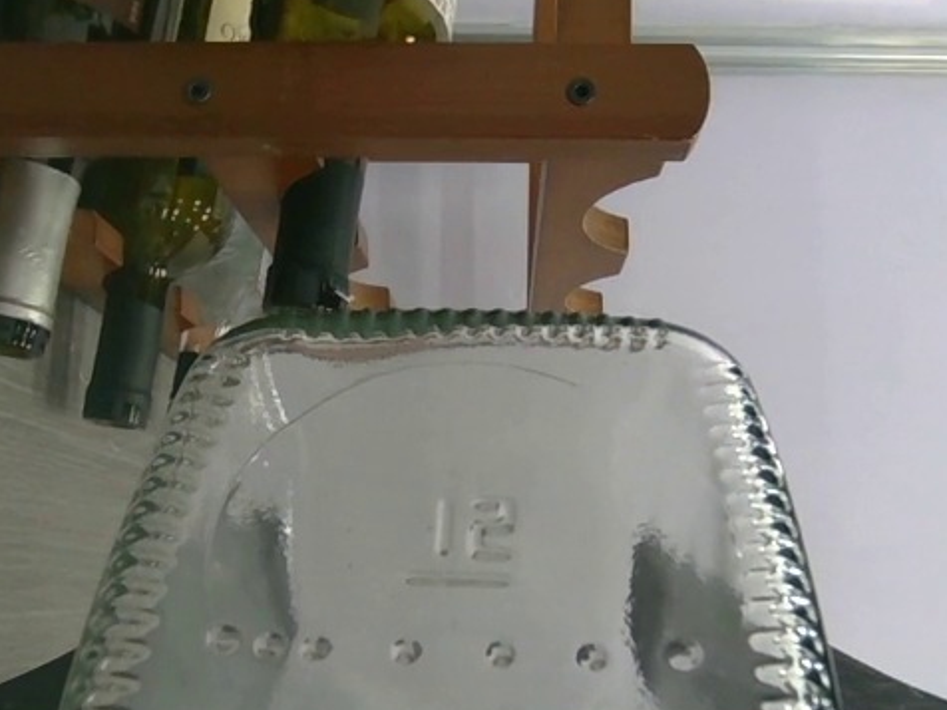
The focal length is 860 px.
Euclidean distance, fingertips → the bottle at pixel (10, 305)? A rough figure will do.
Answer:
approx. 23 centimeters
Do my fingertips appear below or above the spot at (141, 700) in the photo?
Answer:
above
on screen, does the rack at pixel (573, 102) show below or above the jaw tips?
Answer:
above
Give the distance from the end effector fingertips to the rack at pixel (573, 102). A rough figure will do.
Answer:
approx. 15 centimeters
